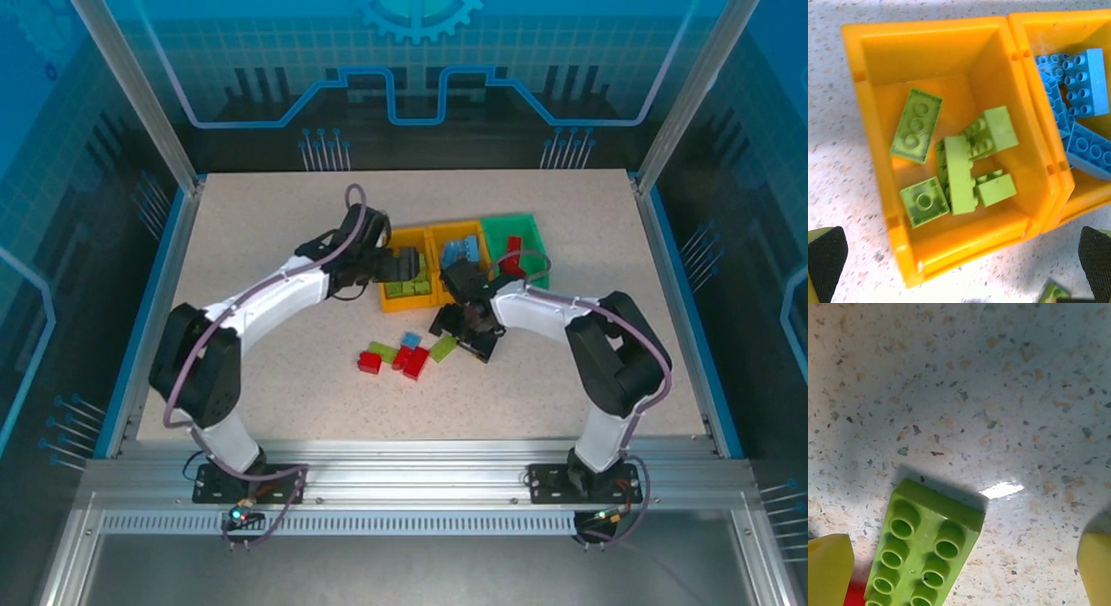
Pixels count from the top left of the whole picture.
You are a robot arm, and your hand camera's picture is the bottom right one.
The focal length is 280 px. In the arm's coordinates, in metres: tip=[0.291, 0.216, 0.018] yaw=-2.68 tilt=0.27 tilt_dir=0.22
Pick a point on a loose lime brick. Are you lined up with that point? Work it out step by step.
Loose lime brick: at (924, 555)
Going straight down, the gripper lands at: (965, 547)
Error right in the picture ≈ -0.015 m
Error up in the picture ≈ -0.006 m
Picture right, in the arm's axes = (cos(yaw), sin(yaw)) = (cos(-2.68), sin(-2.68)) = (-0.895, -0.445)
Picture up, in the arm's axes = (-sin(yaw), cos(yaw)) = (0.445, -0.895)
Move = error right * picture right + error up * picture up = -0.015 * (-0.895, -0.445) + (-0.006) * (0.445, -0.895) = (0.011, 0.012) m
Goal = tip + move = (0.291, 0.216) + (0.011, 0.012) = (0.302, 0.228) m
Length of the move = sqrt(0.011^2 + 0.012^2) = 0.016 m
Lined up (within 0.02 m)? 0.016 < 0.02, so yes
